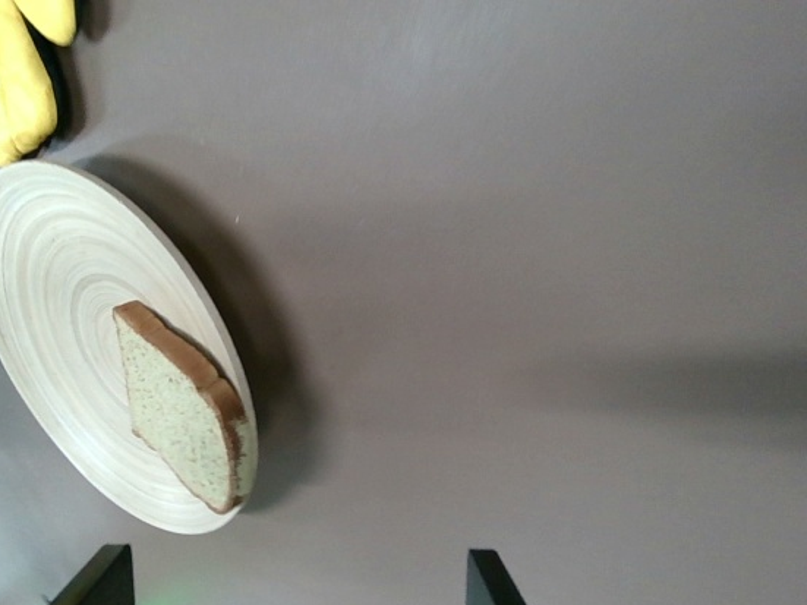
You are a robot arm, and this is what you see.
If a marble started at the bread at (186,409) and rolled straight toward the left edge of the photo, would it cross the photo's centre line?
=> no
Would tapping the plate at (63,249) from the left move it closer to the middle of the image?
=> yes
